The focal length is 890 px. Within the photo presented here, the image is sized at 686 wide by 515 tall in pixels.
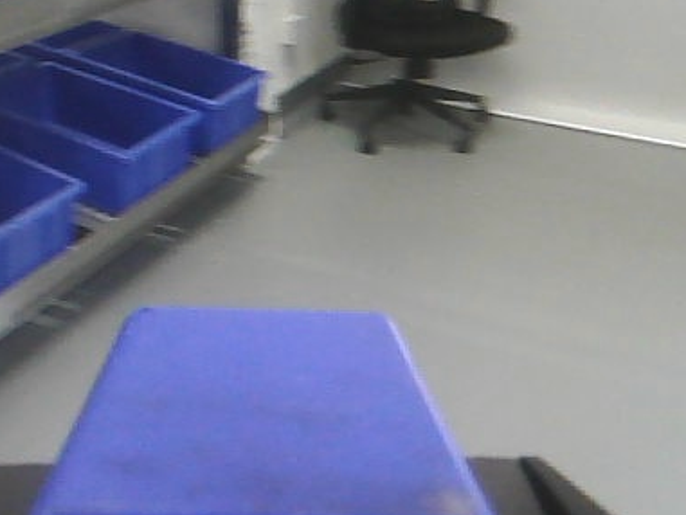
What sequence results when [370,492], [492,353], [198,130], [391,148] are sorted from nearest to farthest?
1. [370,492]
2. [492,353]
3. [198,130]
4. [391,148]

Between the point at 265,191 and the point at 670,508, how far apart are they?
1.55 meters

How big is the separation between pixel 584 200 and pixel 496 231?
39.7cm

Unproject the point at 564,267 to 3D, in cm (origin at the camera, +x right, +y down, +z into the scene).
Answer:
(57.3, 2.7, 240.5)

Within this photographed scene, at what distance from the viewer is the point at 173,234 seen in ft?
8.04

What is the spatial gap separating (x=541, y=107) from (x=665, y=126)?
1.435 feet

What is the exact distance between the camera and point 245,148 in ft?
8.44

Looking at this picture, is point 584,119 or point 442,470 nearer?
point 442,470

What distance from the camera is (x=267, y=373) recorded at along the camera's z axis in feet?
0.33

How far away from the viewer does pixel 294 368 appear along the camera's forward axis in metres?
0.10

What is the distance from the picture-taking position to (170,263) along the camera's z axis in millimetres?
2299

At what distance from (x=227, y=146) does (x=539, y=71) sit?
1.47 meters

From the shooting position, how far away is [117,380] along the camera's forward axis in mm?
98

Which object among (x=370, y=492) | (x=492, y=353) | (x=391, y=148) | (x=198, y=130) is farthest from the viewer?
(x=391, y=148)

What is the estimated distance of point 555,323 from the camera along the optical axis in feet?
7.03

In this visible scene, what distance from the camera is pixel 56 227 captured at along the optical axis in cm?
178.5

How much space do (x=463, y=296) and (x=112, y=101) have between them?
1.03 metres

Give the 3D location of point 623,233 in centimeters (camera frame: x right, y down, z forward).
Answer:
(78.6, -6.7, 262.4)

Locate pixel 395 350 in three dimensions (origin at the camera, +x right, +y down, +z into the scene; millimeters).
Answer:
(6, 11, 109)

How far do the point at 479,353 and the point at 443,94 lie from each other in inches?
65.07

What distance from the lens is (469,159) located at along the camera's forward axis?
122.53 inches

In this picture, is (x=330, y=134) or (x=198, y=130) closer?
(x=198, y=130)
